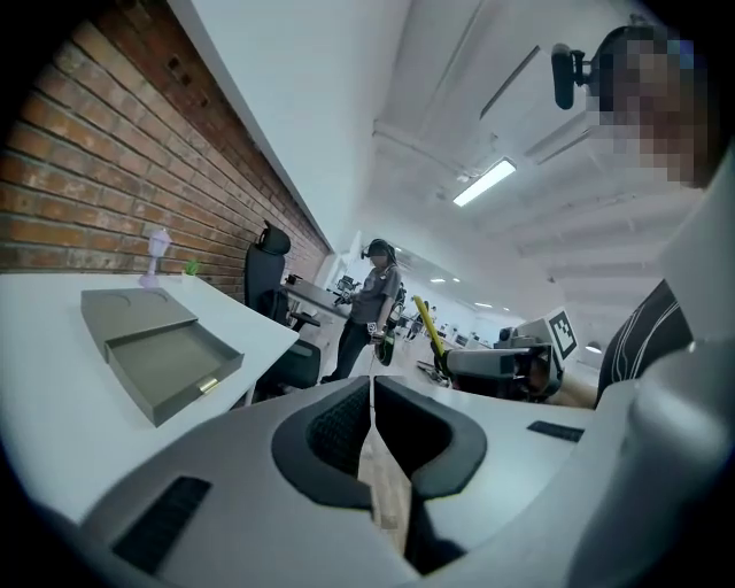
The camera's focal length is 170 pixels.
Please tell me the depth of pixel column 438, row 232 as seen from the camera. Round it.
316 cm
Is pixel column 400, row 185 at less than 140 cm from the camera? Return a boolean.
False
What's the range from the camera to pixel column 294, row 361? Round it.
87 cm
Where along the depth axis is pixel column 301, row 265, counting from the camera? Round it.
207 cm
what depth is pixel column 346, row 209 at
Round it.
232 cm
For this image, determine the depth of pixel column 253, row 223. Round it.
88 cm
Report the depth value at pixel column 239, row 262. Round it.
91 cm
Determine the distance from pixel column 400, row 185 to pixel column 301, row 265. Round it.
225 cm
